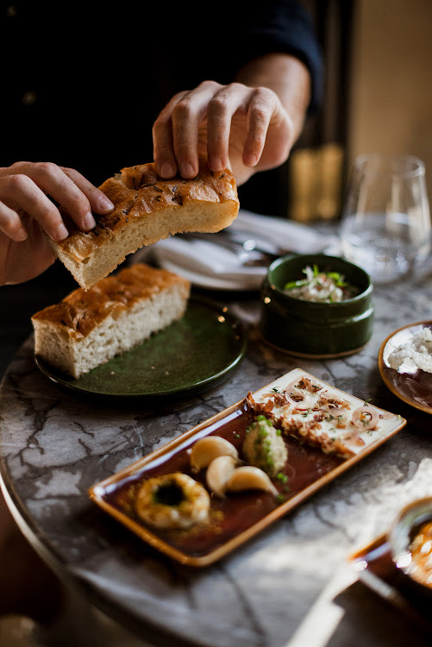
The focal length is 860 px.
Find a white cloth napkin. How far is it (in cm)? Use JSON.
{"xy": [225, 260], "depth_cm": 87.8}
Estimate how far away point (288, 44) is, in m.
0.925
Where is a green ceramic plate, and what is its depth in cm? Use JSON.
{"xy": [168, 359], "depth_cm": 74.8}
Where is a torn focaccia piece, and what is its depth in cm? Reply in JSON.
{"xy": [147, 216], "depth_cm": 70.5}
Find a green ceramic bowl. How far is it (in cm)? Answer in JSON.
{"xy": [315, 316], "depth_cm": 73.8}
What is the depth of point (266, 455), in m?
0.606
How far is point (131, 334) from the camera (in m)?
0.763
